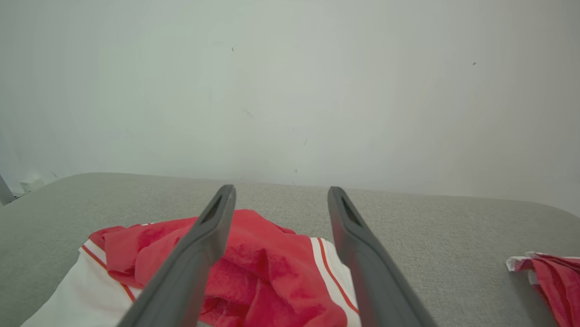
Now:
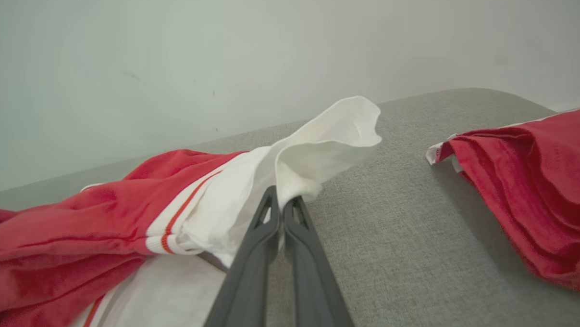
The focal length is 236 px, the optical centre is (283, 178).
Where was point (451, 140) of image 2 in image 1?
[532, 259]
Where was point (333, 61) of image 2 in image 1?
[417, 143]
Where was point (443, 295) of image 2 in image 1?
out of view
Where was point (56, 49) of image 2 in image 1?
[201, 80]
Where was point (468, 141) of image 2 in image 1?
[547, 264]
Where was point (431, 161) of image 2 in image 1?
[509, 268]
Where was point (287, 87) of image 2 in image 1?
[370, 153]
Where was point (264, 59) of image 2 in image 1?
[358, 128]
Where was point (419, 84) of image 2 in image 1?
[493, 182]
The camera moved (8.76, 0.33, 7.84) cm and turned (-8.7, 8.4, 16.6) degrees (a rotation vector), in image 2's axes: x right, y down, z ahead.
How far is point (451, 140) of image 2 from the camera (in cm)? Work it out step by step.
Same point in image 1: (532, 259)
Lens distortion: too large to triangulate
Estimated depth: about 16.7 cm
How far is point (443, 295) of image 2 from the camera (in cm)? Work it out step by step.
Same point in image 1: out of view, so can't triangulate
Estimated depth: about 12.5 cm
